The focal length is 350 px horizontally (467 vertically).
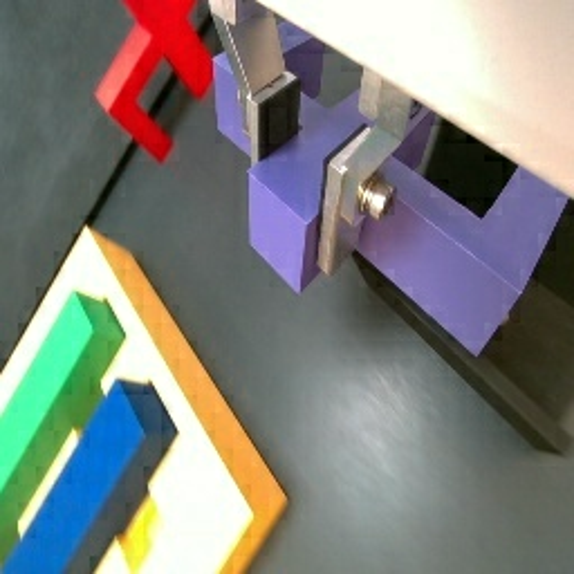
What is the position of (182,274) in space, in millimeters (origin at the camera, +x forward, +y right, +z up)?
(317, -88, 10)

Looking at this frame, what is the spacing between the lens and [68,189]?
0.373 meters

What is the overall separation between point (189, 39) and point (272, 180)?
235mm

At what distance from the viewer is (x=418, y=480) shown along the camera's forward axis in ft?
0.681

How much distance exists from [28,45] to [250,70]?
0.325 metres

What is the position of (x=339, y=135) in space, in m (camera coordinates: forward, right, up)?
(0.164, 0.028, 0.054)

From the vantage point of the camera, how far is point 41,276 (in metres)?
0.384

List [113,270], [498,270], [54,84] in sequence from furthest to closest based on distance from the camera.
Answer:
1. [54,84]
2. [113,270]
3. [498,270]

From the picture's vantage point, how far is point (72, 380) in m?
0.238

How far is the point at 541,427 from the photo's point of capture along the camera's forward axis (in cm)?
15.1

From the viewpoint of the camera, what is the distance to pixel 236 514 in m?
0.193

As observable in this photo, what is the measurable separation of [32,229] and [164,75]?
188 millimetres

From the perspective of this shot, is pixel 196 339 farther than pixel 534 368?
Yes

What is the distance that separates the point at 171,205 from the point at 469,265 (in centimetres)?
27.9

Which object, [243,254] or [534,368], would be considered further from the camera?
[243,254]

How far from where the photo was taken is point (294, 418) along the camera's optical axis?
9.71 inches

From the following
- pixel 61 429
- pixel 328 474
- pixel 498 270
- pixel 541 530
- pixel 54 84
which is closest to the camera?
pixel 498 270

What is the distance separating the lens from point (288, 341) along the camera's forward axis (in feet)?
0.855

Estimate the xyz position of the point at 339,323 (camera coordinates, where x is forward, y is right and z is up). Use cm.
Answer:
(24.7, 4.2, -1.8)

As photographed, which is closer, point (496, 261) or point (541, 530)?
point (496, 261)

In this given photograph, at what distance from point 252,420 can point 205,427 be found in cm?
5.1

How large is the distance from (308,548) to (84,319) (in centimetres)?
18.8

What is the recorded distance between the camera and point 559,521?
0.178m
